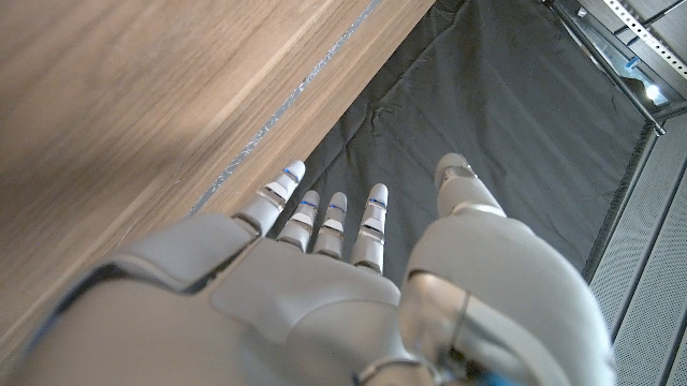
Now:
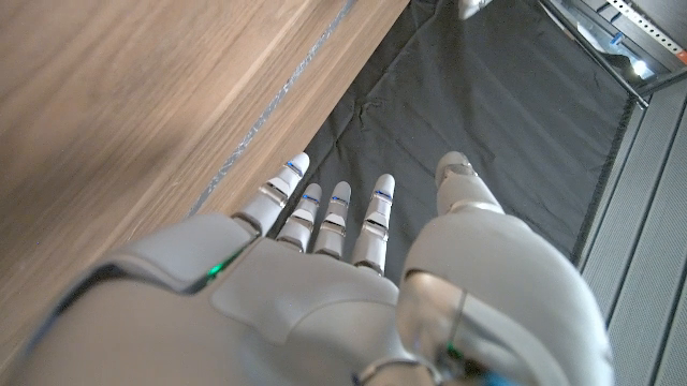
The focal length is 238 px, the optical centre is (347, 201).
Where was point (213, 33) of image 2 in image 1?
[231, 22]
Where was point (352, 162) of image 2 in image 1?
[361, 167]
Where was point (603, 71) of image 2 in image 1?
[622, 95]
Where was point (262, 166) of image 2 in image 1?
[268, 167]
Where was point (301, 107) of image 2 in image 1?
[314, 108]
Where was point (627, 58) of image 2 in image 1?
[641, 82]
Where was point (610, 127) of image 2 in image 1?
[625, 152]
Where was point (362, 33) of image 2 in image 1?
[381, 36]
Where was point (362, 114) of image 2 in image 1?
[374, 119]
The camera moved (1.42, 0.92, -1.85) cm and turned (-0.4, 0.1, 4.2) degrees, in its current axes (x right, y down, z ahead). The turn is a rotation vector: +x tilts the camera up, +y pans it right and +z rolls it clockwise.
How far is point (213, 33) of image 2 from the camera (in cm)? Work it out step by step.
Match in image 1: (231, 22)
Lens distortion: small, but non-square pixels can throw off triangulation
Estimated depth ≈ 17.6 cm
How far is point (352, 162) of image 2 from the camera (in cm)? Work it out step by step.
Match in image 1: (361, 167)
Lens distortion: small
Corrected for the turn = (361, 167) rotated by (0.4, -0.1, -4.2) degrees = (358, 164)
Shift in x = 358 - 352 = 6 px, too small to triangulate
Estimated depth ≈ 60.2 cm
